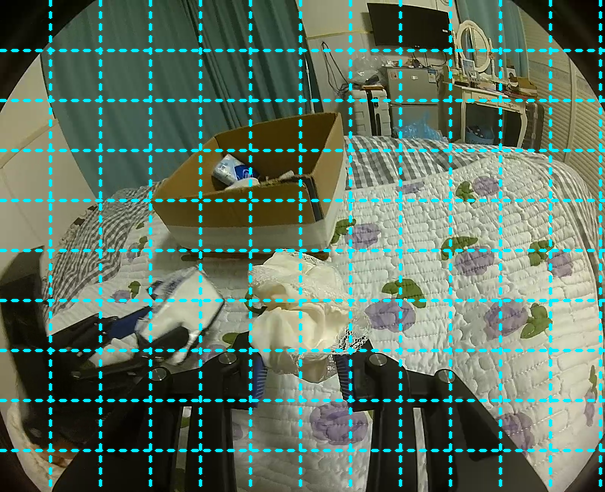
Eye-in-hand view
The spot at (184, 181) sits 28.8 cm from the camera.
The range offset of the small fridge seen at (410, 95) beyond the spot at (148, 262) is 88.5 cm.
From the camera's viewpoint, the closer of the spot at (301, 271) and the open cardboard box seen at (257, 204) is the spot at (301, 271).
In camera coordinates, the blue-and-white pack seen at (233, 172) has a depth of 34.6 cm.
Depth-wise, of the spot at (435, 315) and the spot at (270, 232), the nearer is the spot at (435, 315).
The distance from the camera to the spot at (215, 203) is 20.8 cm.
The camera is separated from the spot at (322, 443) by 13.6 cm.
